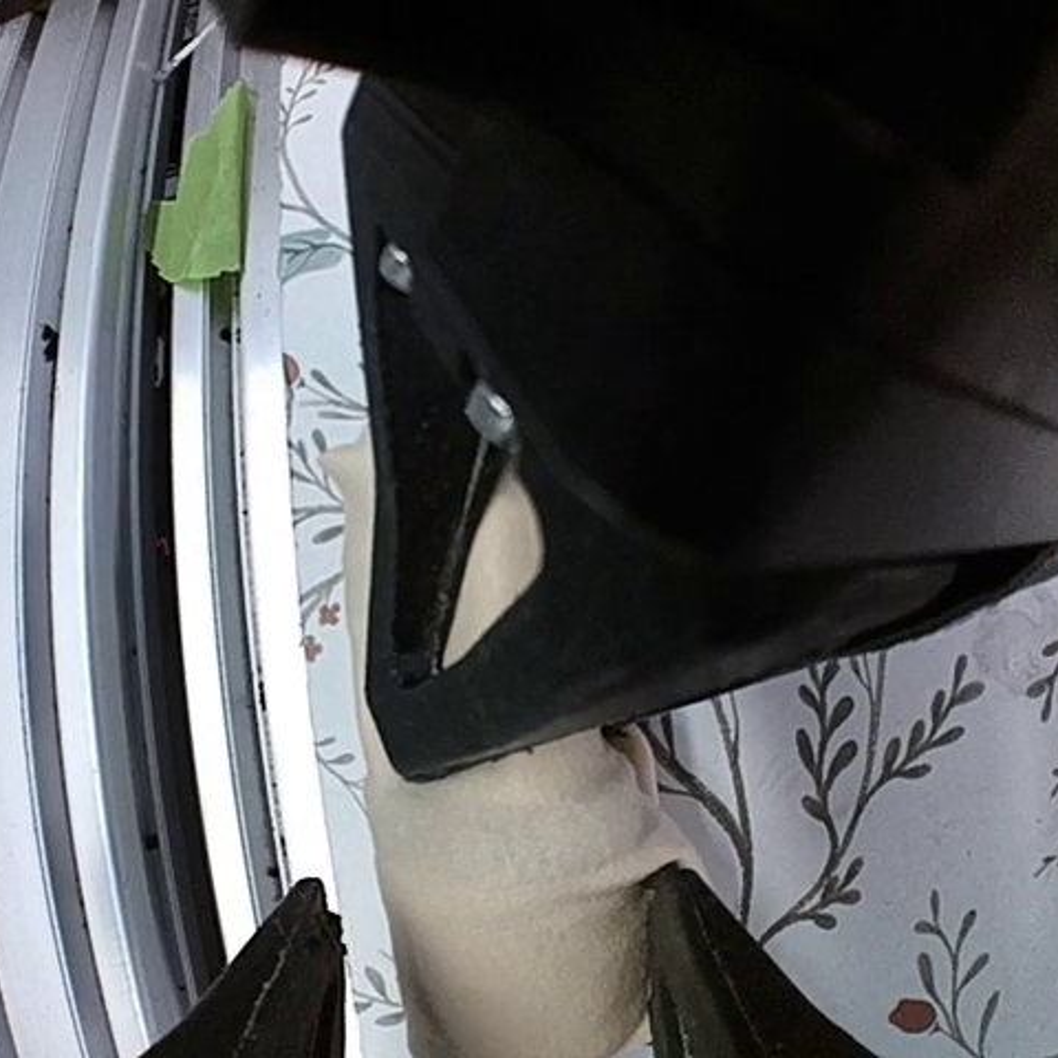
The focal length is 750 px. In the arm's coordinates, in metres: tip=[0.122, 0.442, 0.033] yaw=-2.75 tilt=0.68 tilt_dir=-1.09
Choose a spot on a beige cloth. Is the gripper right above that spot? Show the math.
Beige cloth: pixel (514, 860)
Going straight down, the gripper lands at: (496, 908)
Error right in the picture: about 0.004 m
Error up in the picture: about 0.010 m
Picture right, in the arm's axes = (cos(yaw), sin(yaw)) = (cos(-2.75), sin(-2.75)) = (-0.924, -0.382)
Picture up, in the arm's axes = (-sin(yaw), cos(yaw)) = (0.382, -0.924)
Move = error right * picture right + error up * picture up = 0.004 * (-0.924, -0.382) + 0.010 * (0.382, -0.924) = (0.000, -0.011) m
Goal = tip + move = (0.122, 0.442) + (0.000, -0.011) = (0.122, 0.431) m
Length of the move = sqrt(0.000^2 + (-0.011)^2) = 0.011 m
Lined up (within 0.02 m)? 0.011 < 0.02, so yes
